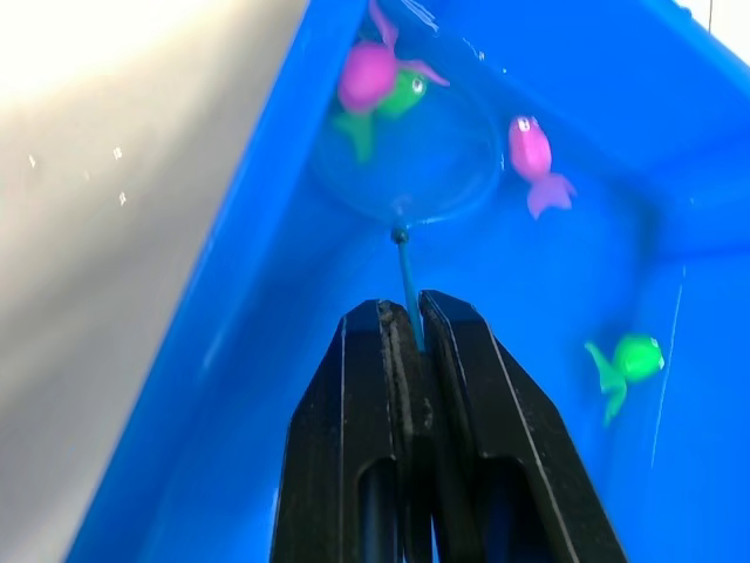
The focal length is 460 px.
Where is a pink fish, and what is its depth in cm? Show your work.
Location: (551, 190)
Edge pixels: (519, 116), (554, 207)
Size in pixels = sqrt((554 - 519)^2 + (207 - 116)^2) = 97 px
Real size: about 4.2 cm
Distance from the camera = focal length * real size / size in pixels = 460 * 4.2 / 97 = 19.9 cm
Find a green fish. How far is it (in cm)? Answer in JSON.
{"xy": [639, 358], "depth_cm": 19.4}
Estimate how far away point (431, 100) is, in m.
0.169
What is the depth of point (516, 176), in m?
0.187
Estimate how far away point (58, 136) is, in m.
0.140
